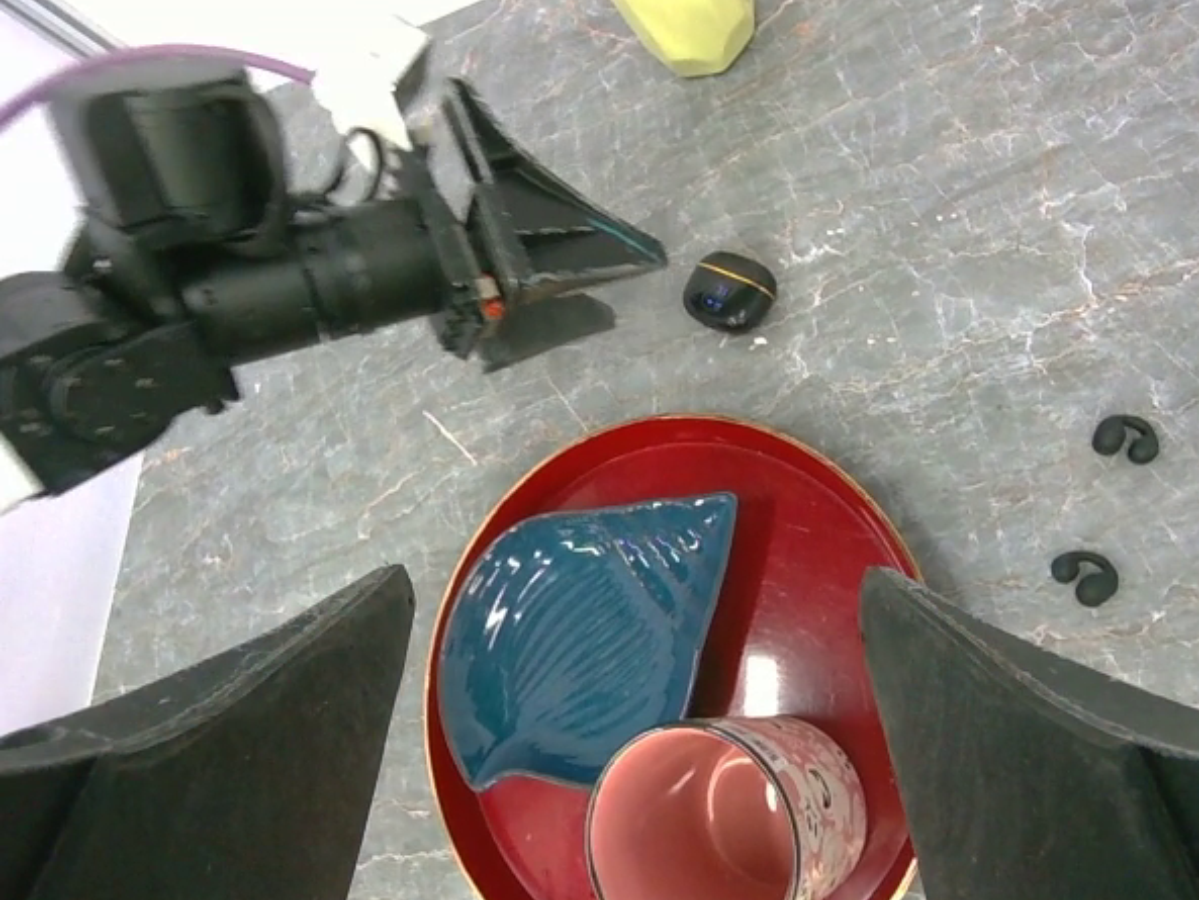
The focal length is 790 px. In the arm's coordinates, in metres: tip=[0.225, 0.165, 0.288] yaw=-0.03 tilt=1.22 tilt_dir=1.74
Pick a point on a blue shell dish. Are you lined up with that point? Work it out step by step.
Blue shell dish: pixel (573, 640)
Spot straight below the gripper: (908, 666)
Error right in the picture ≈ -0.174 m
Error up in the picture ≈ 0.019 m
Picture right, in the arm's axes = (cos(yaw), sin(yaw)) = (cos(-0.03), sin(-0.03)) = (1.000, -0.030)
Picture up, in the arm's axes = (-sin(yaw), cos(yaw)) = (0.030, 1.000)
Move = error right × picture right + error up × picture up = -0.174 × (1.000, -0.030) + 0.019 × (0.030, 1.000) = (-0.173, 0.024) m
Target = tip + move = (0.225, 0.165) + (-0.173, 0.024) = (0.052, 0.189) m
Length of the move = √((-0.173)² + 0.024²) = 0.175 m
Lined up (within 0.02 m)? 0.175 ≥ 0.02, so no
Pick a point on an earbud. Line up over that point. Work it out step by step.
Earbud: pixel (1098, 585)
Spot straight below the gripper: (908, 666)
Error right in the picture ≈ 0.086 m
Error up in the picture ≈ 0.031 m
Picture right, in the arm's axes = (cos(yaw), sin(yaw)) = (cos(-0.03), sin(-0.03)) = (1.000, -0.030)
Picture up, in the arm's axes = (-sin(yaw), cos(yaw)) = (0.030, 1.000)
Move = error right × picture right + error up × picture up = 0.086 × (1.000, -0.030) + 0.031 × (0.030, 1.000) = (0.087, 0.028) m
Target = tip + move = (0.225, 0.165) + (0.087, 0.028) = (0.312, 0.193) m
Length of the move = √(0.087² + 0.028²) = 0.091 m
Lined up before moving (within 0.02 m)? 0.091 ≥ 0.02, so no
